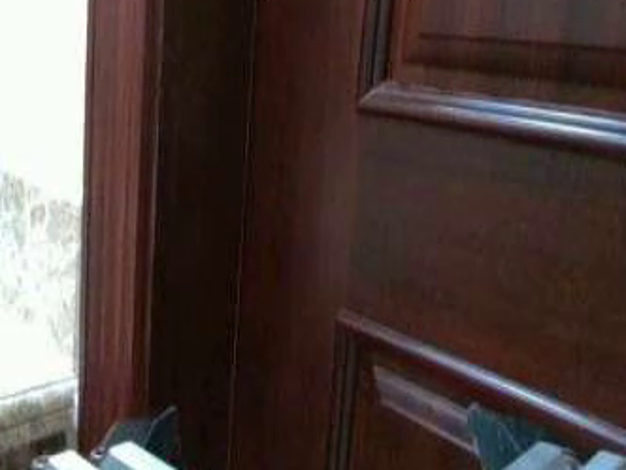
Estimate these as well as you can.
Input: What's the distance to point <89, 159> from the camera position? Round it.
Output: 50 cm
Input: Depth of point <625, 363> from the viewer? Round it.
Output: 37 cm
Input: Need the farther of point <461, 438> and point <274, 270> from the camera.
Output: point <274, 270>
